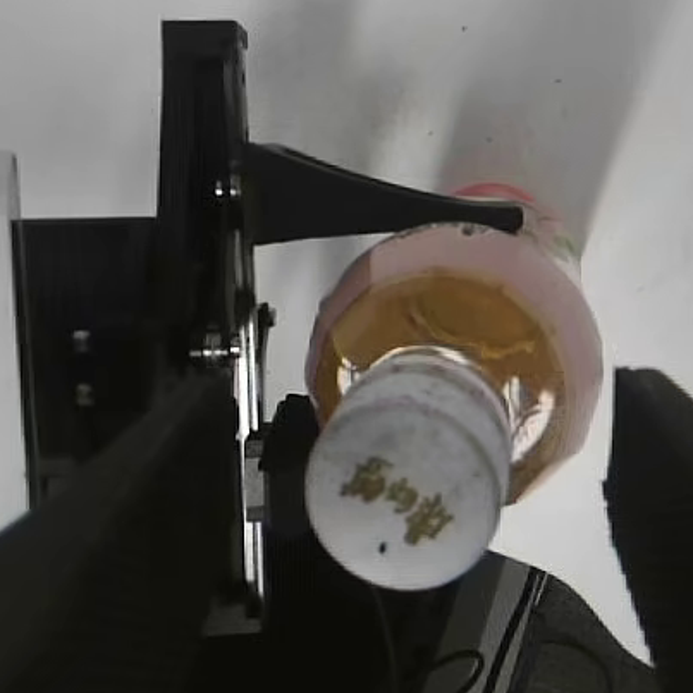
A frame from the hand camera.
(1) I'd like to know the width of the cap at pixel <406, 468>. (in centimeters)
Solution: 3
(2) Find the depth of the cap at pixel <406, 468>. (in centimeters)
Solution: 12
